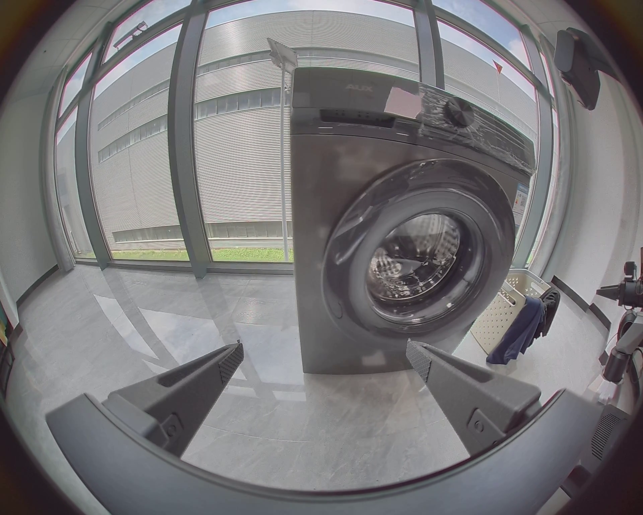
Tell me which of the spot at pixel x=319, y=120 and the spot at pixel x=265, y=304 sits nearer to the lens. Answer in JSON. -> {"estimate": "spot at pixel x=319, y=120"}
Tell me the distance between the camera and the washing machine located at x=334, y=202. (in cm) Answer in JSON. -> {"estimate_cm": 29}
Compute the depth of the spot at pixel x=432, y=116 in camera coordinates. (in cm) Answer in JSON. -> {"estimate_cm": 21}
